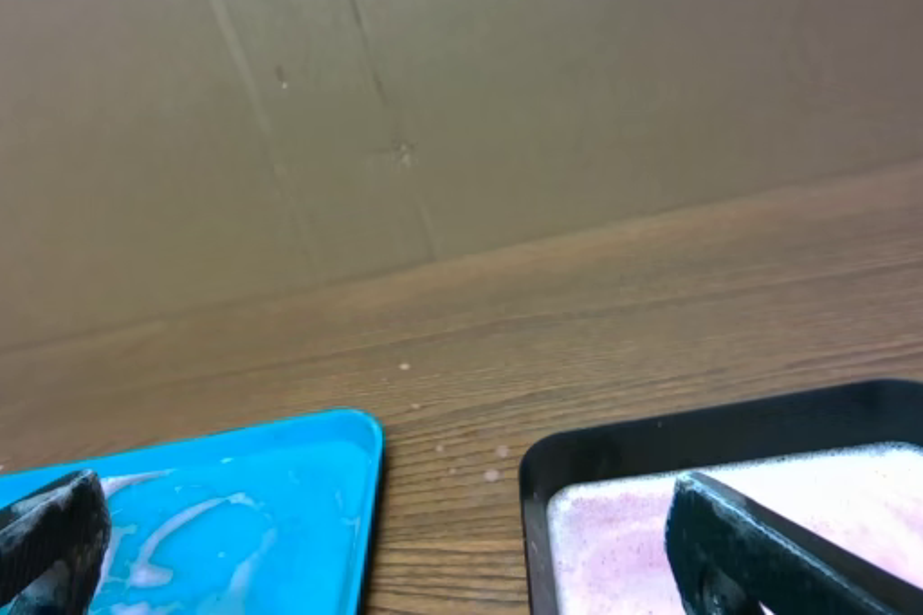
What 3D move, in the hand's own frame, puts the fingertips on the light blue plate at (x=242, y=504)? left: 9.7 cm, down: 22.5 cm and forward: 22.5 cm
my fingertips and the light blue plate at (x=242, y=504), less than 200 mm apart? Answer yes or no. no
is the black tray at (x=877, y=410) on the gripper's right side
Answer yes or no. yes
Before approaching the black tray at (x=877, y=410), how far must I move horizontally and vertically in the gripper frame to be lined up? right: 22.4 cm and down: 9.0 cm
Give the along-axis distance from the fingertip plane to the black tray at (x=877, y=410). about 14.8 cm
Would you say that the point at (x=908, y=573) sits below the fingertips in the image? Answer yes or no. yes
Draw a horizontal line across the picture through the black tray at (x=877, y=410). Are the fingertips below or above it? below
